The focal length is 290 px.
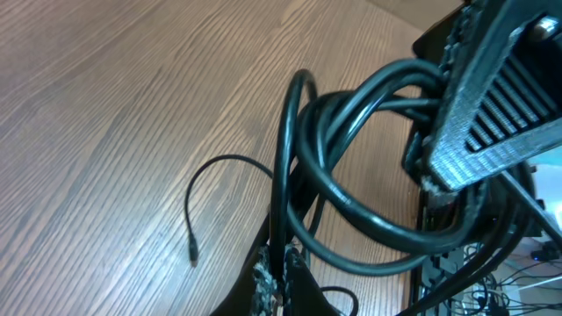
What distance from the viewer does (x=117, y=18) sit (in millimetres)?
479

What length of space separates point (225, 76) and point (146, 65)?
12.6cm

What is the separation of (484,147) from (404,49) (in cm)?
67.7

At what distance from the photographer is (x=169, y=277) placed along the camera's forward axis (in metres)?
0.331

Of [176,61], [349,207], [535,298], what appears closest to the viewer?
[349,207]

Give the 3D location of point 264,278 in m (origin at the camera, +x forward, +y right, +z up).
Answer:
(0.070, -0.004, -0.030)

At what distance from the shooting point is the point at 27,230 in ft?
1.025

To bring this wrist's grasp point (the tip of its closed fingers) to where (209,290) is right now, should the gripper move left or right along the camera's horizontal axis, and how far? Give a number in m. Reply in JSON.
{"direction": "left", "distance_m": 0.085}

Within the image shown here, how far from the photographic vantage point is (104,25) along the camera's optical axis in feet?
1.528

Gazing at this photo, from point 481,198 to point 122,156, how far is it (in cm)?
39.6

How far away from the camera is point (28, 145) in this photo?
0.352 m

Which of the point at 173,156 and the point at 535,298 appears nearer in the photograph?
the point at 173,156

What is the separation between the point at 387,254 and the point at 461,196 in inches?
14.07

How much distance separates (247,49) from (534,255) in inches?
64.55

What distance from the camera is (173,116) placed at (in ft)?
1.402

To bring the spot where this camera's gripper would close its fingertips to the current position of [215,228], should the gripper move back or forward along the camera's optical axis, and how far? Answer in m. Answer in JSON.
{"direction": "forward", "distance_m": 0.277}

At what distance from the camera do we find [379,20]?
2.339 feet

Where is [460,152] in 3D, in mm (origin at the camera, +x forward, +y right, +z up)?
(99, 62, 2)

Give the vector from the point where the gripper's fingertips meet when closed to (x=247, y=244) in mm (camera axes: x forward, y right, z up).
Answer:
(279, -44, -79)

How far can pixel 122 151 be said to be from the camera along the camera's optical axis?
1.253ft

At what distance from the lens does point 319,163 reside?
88 millimetres

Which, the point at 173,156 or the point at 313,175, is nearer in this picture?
the point at 313,175

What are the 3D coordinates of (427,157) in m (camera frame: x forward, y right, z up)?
(0.099, 0.050, 0.000)

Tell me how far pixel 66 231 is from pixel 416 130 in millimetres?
378

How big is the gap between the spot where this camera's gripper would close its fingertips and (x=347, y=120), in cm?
5.1

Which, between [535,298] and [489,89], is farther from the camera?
[535,298]

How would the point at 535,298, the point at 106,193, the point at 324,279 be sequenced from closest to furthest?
1. the point at 106,193
2. the point at 324,279
3. the point at 535,298
